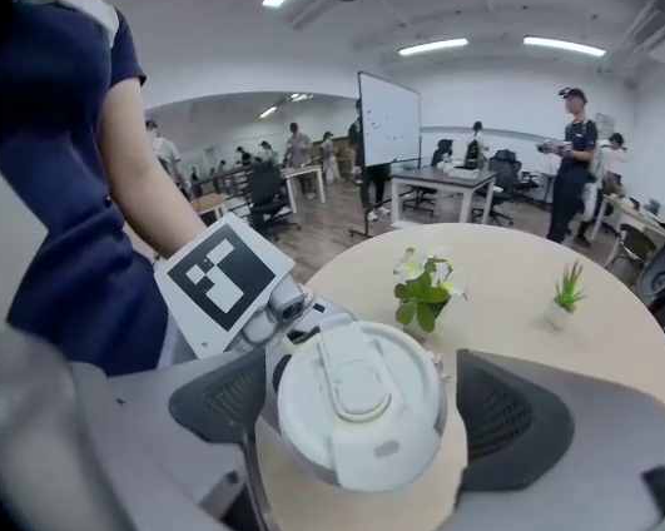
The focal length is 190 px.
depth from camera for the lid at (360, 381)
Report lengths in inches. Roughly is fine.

3 in

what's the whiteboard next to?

It's next to a desk, with someone partly hidden behind it.

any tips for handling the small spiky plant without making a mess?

Grip it low around its white pot and keep it upright, staying clear of the leaves.

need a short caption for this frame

Gripper view of a lidded container in a busy lab

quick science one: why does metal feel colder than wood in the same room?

Metal conducts heat away from your skin faster than wood does.

